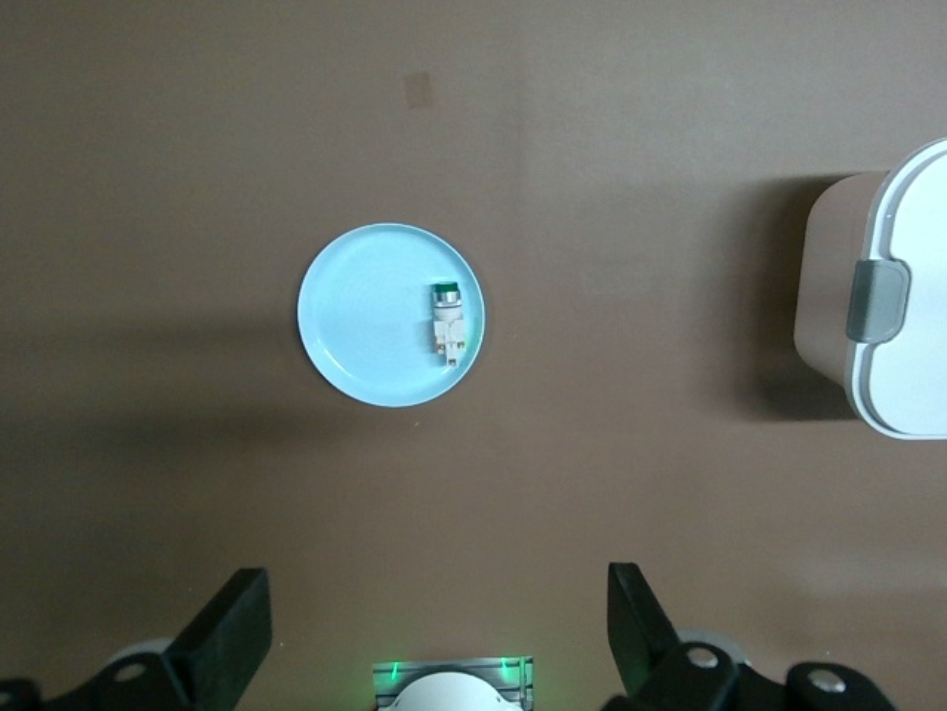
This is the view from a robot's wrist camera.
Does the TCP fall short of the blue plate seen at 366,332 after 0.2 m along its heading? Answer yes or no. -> yes
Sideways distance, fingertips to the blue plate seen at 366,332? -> left: 0.105 m
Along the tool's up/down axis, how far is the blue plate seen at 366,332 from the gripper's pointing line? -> up: 0.055 m
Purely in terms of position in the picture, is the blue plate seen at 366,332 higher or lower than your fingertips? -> higher
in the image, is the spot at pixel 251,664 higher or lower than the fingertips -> lower
